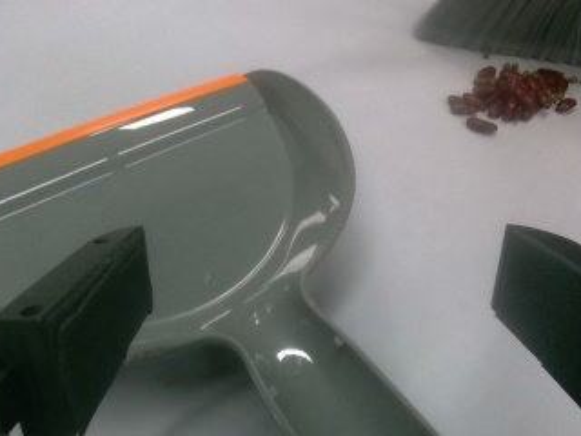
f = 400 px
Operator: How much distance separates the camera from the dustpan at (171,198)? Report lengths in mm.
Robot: 179 millimeters
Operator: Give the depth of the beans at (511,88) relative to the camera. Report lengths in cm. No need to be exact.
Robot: 24 centimeters
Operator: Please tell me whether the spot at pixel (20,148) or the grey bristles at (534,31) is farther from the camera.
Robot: the grey bristles at (534,31)
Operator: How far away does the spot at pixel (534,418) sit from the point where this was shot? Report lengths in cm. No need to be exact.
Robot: 14 centimeters
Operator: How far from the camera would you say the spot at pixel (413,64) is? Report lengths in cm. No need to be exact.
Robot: 27 centimeters
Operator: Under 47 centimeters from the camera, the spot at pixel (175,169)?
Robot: yep
